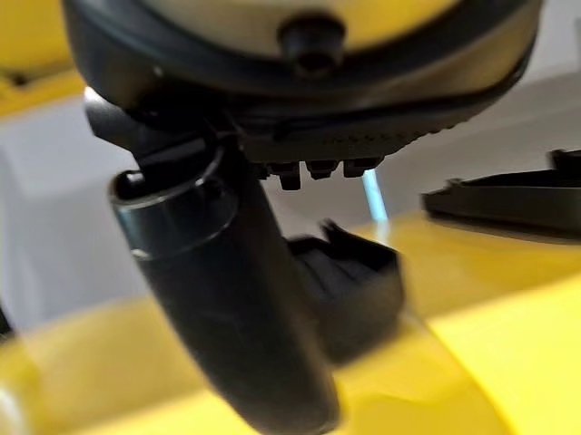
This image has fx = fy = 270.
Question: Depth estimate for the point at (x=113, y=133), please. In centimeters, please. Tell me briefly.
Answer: About 6.1 centimetres.

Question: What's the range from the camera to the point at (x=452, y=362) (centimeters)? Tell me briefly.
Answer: Depth: 11.6 centimetres.

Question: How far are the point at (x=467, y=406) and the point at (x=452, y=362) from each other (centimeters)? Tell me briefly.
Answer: Roughly 1.8 centimetres.

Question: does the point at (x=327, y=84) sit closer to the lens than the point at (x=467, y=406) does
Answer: Yes

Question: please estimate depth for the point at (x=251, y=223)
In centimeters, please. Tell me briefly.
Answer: It's roughly 6.2 centimetres from the lens.

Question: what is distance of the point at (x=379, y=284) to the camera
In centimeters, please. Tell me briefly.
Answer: Around 10.9 centimetres.

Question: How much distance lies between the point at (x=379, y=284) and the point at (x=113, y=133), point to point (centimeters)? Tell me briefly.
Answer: It comes to 9.9 centimetres.

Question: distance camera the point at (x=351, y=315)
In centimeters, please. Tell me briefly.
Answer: 10.9 centimetres.

